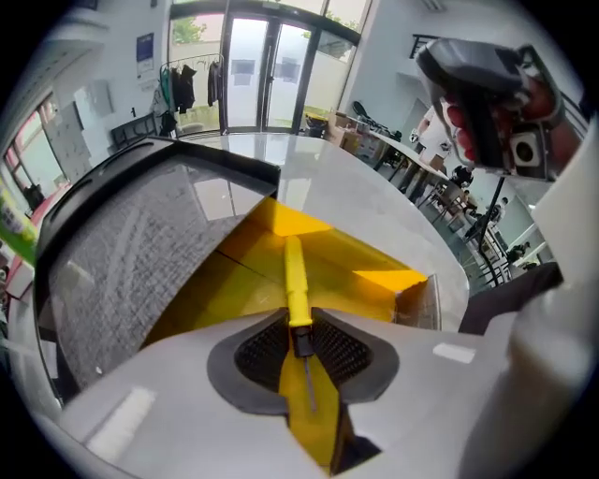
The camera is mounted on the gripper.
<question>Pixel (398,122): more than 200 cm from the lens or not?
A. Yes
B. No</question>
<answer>A</answer>
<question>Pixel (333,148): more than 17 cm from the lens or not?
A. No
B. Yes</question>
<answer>B</answer>
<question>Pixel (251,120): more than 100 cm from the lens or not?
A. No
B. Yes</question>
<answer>B</answer>
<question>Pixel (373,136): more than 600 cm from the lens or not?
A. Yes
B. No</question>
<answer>B</answer>
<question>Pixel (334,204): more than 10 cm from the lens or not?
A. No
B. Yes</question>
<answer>B</answer>
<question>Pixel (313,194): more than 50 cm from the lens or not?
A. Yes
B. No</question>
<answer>B</answer>
